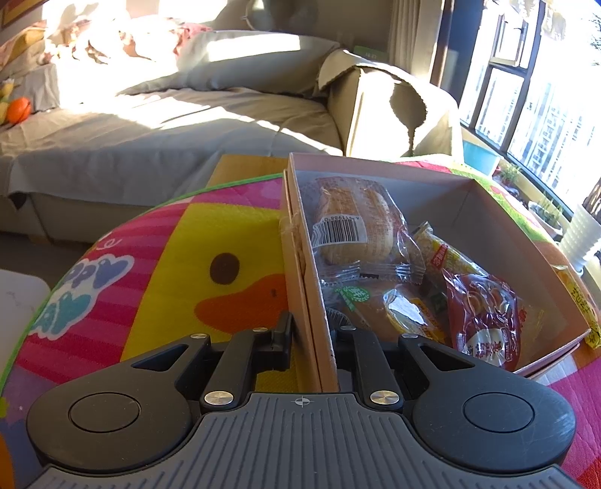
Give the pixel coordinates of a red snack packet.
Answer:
[485,320]

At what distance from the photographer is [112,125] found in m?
0.648

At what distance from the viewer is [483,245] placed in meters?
0.220

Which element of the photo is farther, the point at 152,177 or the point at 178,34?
the point at 178,34

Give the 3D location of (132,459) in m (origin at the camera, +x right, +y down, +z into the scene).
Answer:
(-0.033, 0.041, 0.036)

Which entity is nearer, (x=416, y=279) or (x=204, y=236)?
(x=416, y=279)

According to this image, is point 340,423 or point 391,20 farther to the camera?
point 391,20

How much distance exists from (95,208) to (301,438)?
0.911m

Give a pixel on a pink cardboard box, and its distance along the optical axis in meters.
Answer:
[496, 233], 0.205 meters

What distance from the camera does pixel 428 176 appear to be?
0.753 feet

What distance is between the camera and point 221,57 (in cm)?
94.7

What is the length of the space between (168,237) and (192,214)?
0.039 meters

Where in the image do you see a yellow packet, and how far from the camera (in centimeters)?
(447, 256), 17.4 centimeters

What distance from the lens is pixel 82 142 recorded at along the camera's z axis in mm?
582

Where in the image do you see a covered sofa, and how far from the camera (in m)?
[188, 124], 0.655 m

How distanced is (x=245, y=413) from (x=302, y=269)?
3.33 inches

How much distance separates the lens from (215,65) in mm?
963

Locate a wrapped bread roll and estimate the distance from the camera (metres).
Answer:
(353, 222), 0.167 metres

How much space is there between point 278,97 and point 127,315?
39.28 inches

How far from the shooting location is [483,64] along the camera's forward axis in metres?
2.313

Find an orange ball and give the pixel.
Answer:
(19,109)

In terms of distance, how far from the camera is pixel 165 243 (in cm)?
21.1

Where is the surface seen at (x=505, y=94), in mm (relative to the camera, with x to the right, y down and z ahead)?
(2239, -1687, 2133)
